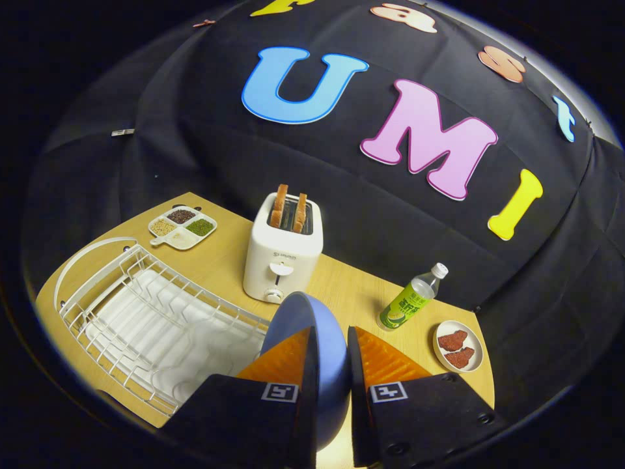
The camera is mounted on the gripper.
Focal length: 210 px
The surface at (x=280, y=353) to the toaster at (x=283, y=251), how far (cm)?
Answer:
Approximately 23.0 centimetres.
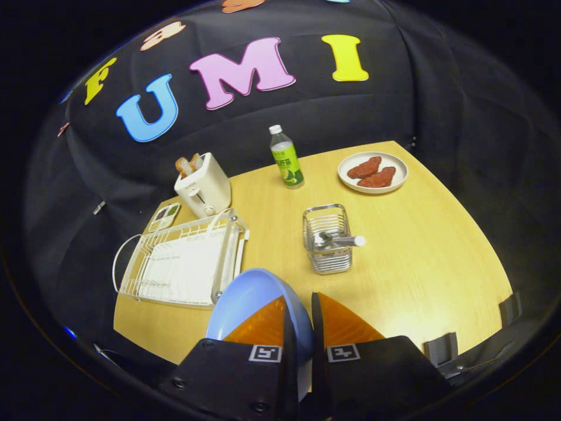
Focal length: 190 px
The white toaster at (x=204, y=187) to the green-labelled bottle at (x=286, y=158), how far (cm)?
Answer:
Approximately 24.6 centimetres.
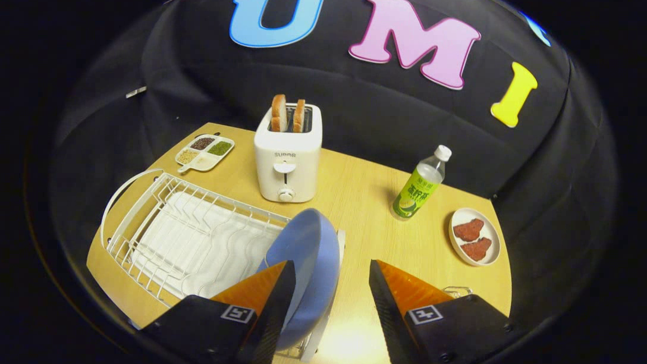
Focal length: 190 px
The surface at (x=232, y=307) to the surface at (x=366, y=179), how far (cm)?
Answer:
Approximately 49.0 centimetres.
